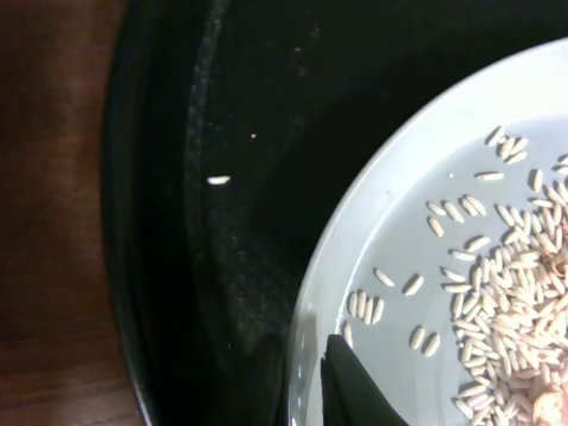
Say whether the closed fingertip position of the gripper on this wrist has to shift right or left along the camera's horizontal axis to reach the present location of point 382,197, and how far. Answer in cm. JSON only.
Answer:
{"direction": "right", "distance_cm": 2.3}

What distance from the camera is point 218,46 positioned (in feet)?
0.413

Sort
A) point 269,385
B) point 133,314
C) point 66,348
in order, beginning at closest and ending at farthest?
point 269,385
point 133,314
point 66,348

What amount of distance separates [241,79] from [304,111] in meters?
0.023

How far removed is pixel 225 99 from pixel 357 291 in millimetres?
73

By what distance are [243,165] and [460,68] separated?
0.077 metres

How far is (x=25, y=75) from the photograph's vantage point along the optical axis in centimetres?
13.5

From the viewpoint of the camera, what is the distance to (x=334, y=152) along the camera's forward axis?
0.121m

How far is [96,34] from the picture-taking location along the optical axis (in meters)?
0.134

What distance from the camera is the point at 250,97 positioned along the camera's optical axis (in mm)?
124

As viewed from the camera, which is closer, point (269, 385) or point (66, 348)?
point (269, 385)

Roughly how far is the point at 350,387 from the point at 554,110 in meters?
0.099

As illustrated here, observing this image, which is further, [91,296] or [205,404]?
[91,296]

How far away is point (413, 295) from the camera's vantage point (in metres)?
0.109

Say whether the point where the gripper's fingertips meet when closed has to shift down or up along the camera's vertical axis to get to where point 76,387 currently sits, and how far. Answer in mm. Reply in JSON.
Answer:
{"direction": "down", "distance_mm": 20}

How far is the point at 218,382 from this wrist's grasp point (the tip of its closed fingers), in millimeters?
28

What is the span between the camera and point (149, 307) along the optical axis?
10.4cm

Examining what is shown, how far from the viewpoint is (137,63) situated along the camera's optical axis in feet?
0.361

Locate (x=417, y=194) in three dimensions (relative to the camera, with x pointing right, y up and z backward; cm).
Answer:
(3.8, 0.5, -10.8)

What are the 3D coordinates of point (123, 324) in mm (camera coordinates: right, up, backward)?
(-41, -29, -100)

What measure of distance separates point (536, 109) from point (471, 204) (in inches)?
1.32

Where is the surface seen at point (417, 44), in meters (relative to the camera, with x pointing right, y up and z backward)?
(0.044, 0.055, -0.123)

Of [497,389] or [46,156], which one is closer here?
[497,389]

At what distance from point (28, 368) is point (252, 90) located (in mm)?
113

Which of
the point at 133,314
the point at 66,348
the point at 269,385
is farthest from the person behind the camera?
the point at 66,348

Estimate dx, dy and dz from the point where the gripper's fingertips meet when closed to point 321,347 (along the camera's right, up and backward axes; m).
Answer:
(0.006, -0.001, -0.007)

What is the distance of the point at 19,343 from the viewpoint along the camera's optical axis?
124mm
